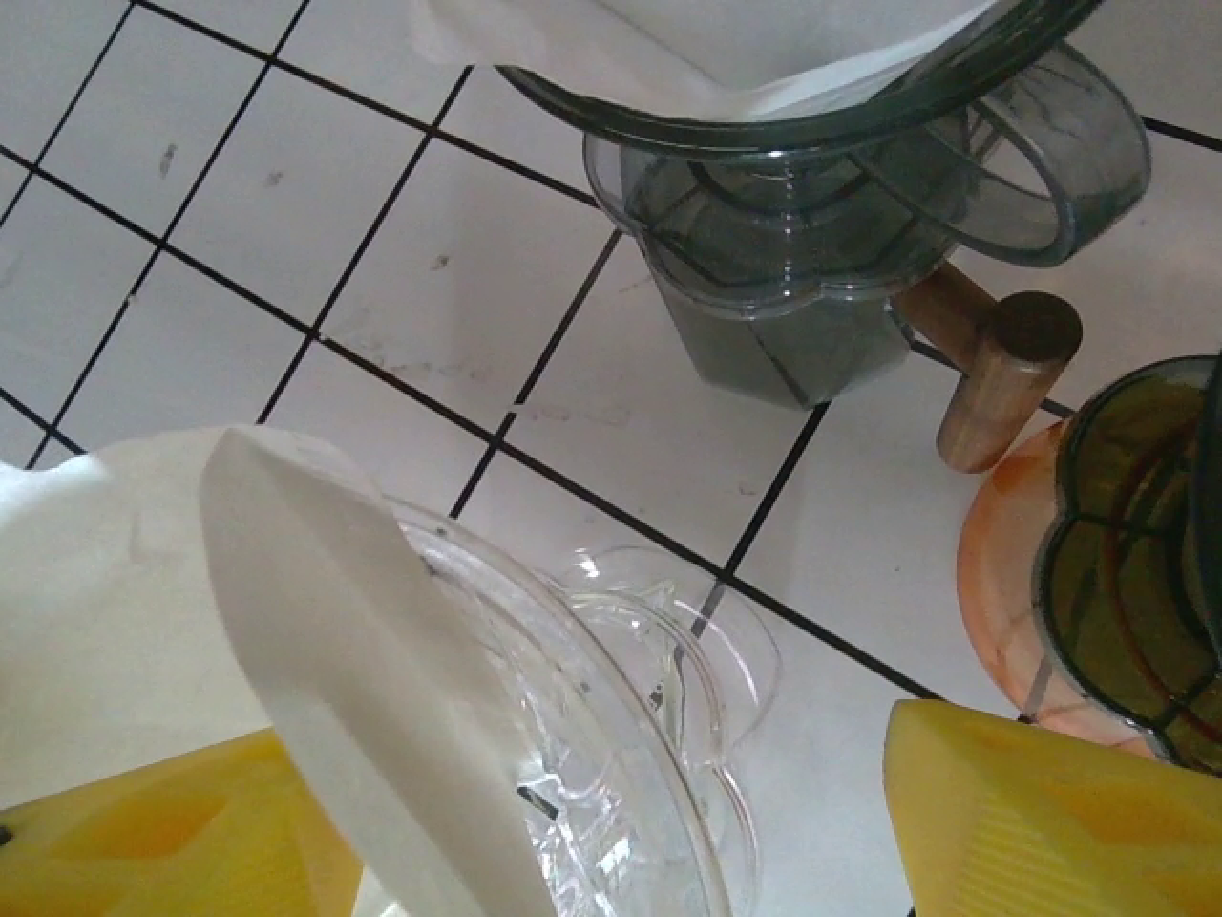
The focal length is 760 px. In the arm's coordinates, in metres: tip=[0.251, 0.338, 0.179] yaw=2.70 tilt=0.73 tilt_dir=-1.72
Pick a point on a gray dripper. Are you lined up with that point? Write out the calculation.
Gray dripper: at (802, 287)
Going straight down, the gripper lands at: (749, 678)
Gap right in the picture ≈ 0.026 m
Gap up in the picture ≈ 0.088 m
Picture right, in the arm's axes = (cos(yaw), sin(yaw)) = (cos(2.70), sin(2.70)) = (-0.904, 0.427)
Picture up, in the arm's axes = (-sin(yaw), cos(yaw)) = (-0.427, -0.904)
Move = gap right × picture right + gap up × picture up = 0.026 × (-0.904, 0.427) + 0.088 × (-0.427, -0.904) = (-0.061, -0.068) m
Target = tip + move = (0.251, 0.338) + (-0.061, -0.068) = (0.190, 0.270) m
Distance to move = √((-0.061)² + (-0.068)²) = 0.091 m
Lined up (within 0.02 m)? 0.091 ≥ 0.02, so no
